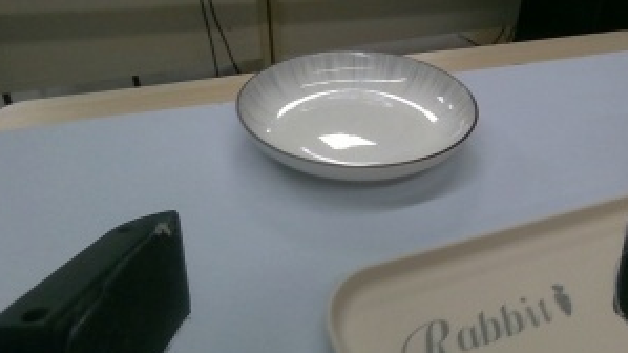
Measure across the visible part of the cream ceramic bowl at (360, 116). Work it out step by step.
True size ~ 17.2 cm
Opposite edges: (240, 116), (475, 116)
Size in pixels = 475 - 240 = 235 px
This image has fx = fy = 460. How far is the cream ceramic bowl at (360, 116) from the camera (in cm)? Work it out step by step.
Distance = focal length * true size / size in pixels = 460 * 17.2 / 235 = 33.7 cm
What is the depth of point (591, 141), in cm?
36.9
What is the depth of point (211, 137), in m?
0.350
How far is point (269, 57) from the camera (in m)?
1.465
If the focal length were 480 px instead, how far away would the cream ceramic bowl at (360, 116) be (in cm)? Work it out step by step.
Distance = focal length * true size / size in pixels = 480 * 17.2 / 235 = 35.1 cm
